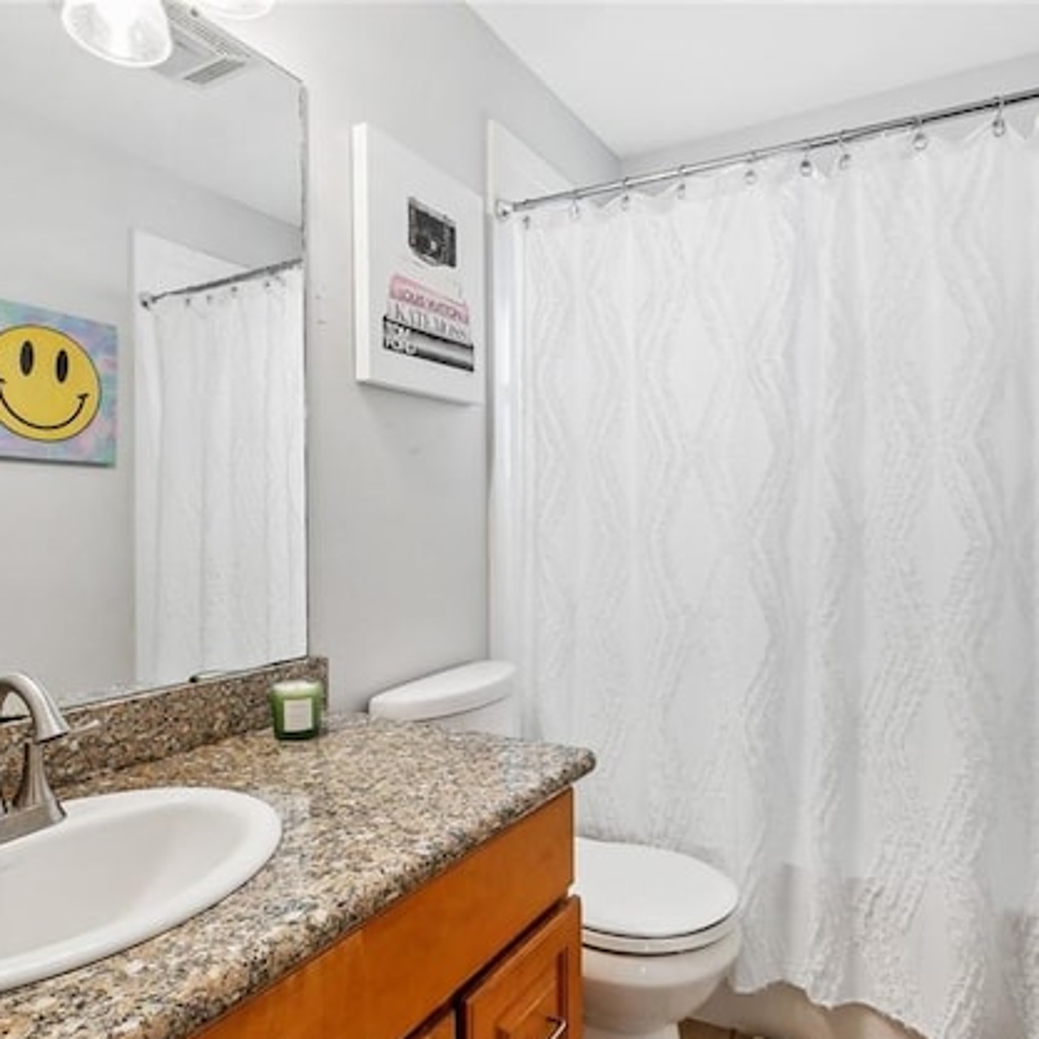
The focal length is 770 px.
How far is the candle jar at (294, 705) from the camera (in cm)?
123.1
